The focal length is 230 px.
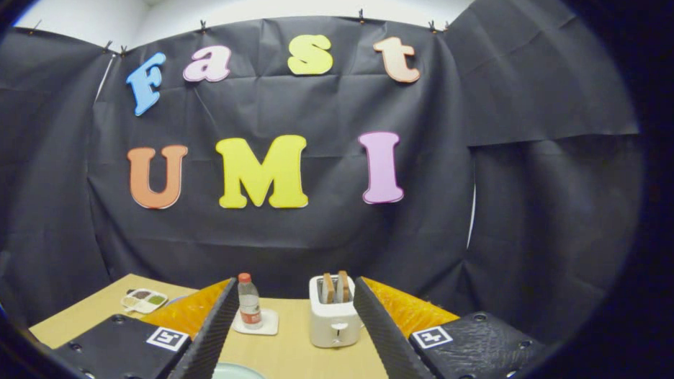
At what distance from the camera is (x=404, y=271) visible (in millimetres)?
929

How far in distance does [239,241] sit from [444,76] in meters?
1.156

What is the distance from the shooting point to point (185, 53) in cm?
71.9

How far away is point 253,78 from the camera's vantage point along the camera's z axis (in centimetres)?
80.3

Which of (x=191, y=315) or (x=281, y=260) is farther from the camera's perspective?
(x=281, y=260)

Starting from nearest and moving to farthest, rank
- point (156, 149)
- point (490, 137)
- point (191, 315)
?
point (191, 315) → point (490, 137) → point (156, 149)

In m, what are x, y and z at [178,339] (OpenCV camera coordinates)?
(-0.054, 0.066, 0.052)

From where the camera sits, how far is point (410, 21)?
2.514ft

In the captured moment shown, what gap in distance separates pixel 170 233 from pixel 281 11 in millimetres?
1271

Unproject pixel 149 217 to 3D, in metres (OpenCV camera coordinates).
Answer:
(-0.803, 0.151, 0.760)

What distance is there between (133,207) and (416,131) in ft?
4.180

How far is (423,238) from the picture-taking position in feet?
2.955

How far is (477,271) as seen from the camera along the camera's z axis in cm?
76.6

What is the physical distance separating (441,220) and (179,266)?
3.718 feet

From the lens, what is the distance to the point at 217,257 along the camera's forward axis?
2.703 ft

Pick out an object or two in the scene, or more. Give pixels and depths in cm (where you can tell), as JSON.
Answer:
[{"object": "tray", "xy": [144, 300], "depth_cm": 50.8}, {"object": "coaster", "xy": [268, 324], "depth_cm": 57.1}, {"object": "table", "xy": [299, 364]}, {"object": "toaster", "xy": [334, 321], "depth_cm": 44.9}]

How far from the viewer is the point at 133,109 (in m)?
0.707

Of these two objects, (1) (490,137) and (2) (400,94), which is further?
(2) (400,94)
